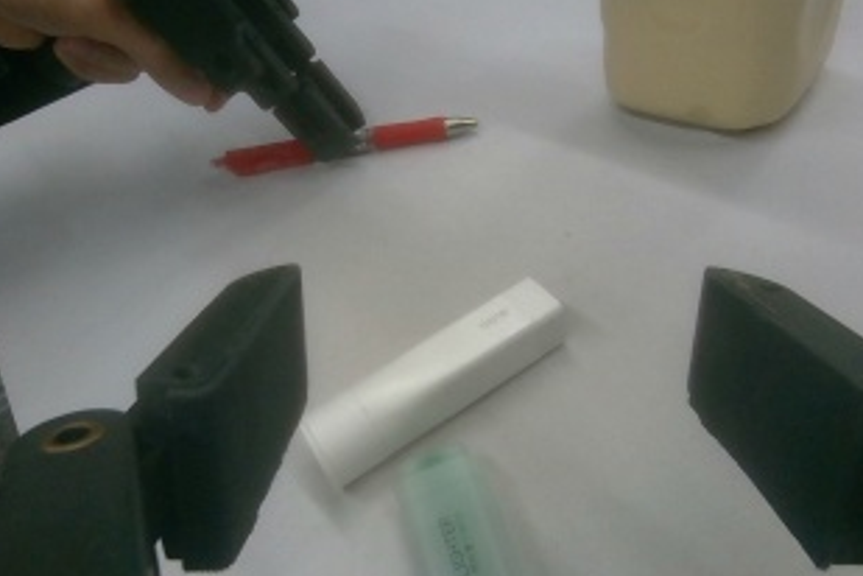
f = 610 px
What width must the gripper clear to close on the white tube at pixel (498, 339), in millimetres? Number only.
23
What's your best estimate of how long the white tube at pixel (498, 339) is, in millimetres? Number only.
86
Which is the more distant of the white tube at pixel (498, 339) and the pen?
pen
